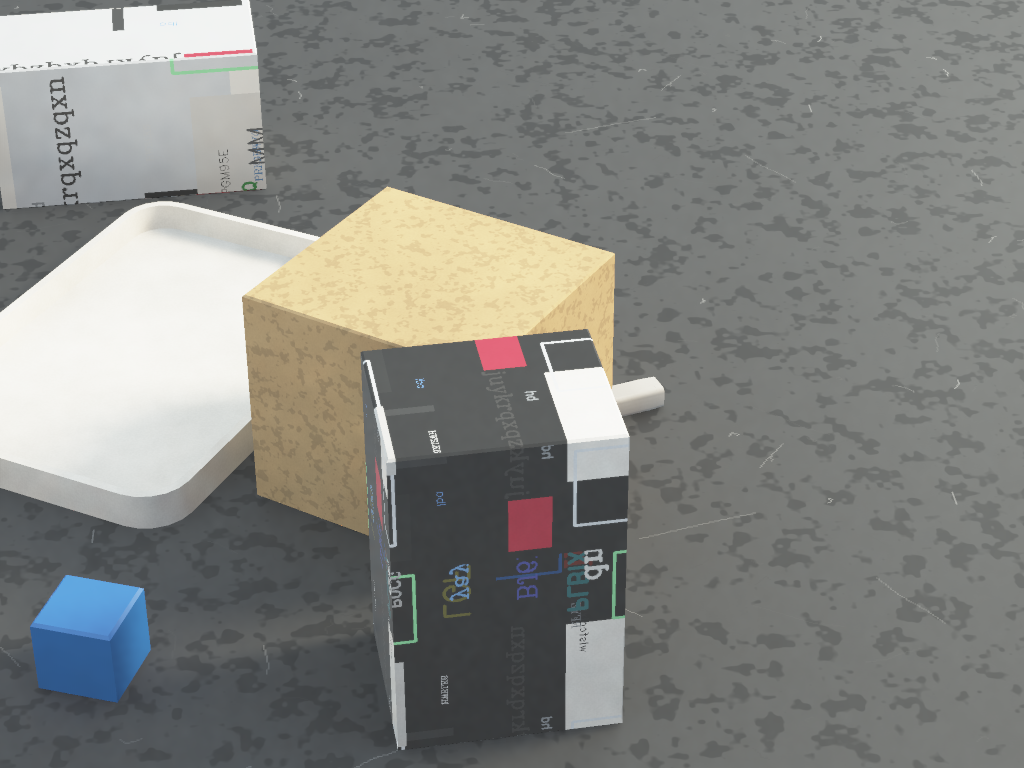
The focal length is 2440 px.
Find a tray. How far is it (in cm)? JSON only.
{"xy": [136, 365], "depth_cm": 101.6}
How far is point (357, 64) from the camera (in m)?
1.259
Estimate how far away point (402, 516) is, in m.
0.767
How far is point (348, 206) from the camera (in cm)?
113.4
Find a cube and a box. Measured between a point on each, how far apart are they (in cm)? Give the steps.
Cube: at (90, 638), depth: about 82.8 cm
Box: at (496, 536), depth: about 77.8 cm
Gap across the image: about 14.3 cm
Depth gap = 82.8 - 77.8 = 5.0 cm
Straight-line distance = sqrt(gap across the image^2 + depth gap^2) = sqrt(14.3^2 + 5.0^2) = 15.1 cm
